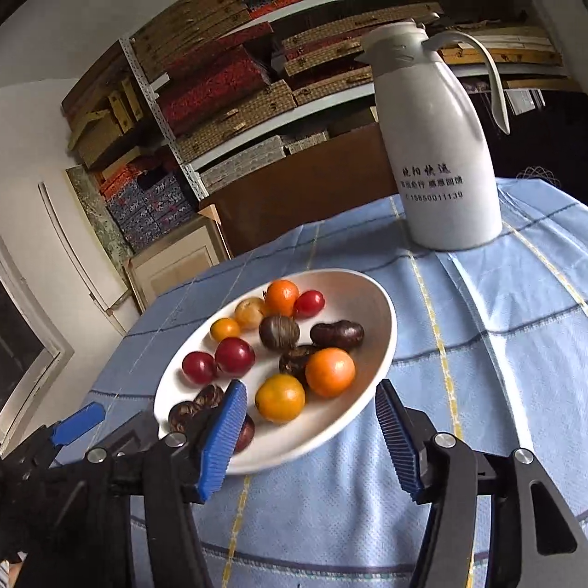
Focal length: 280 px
Q1. What's the z-distance of the yellow-orange fruit from the camera?
A1. 195 millimetres.

Q2. What's the z-distance of the blue checked cloth from the camera?
A2. 156 millimetres.

Q3. What's the z-distance of the orange from the camera?
A3. 200 millimetres.

Q4. What's the z-distance of the white jug from the camera?
A4. 251 millimetres.

